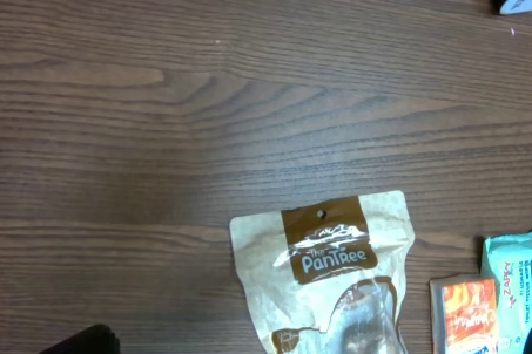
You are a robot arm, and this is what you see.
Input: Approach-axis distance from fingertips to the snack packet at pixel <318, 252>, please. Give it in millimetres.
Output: Roughly 191 mm.
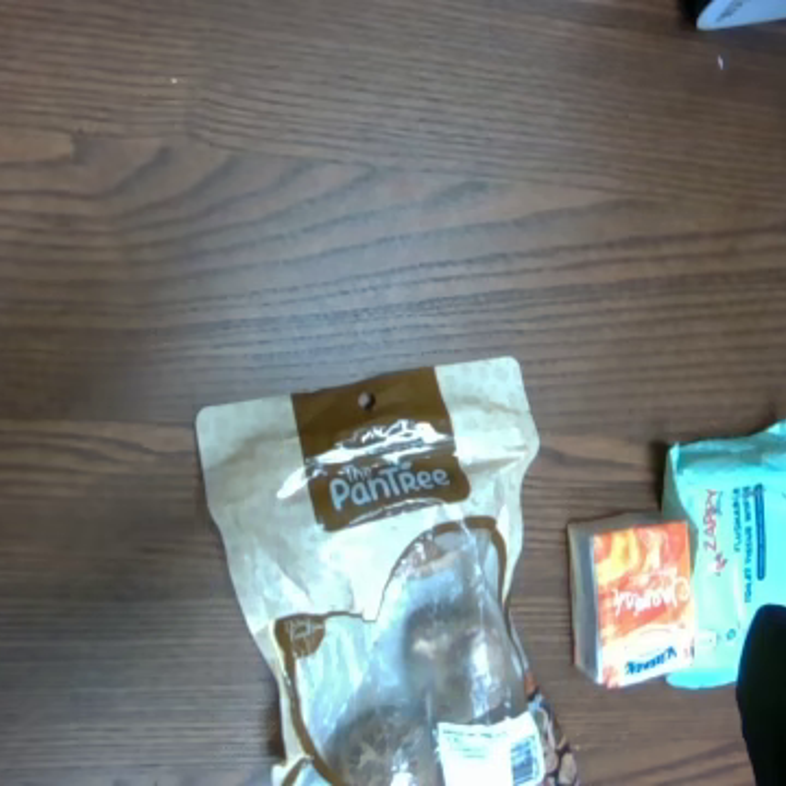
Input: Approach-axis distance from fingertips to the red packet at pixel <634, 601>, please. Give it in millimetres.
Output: Roughly 186 mm.
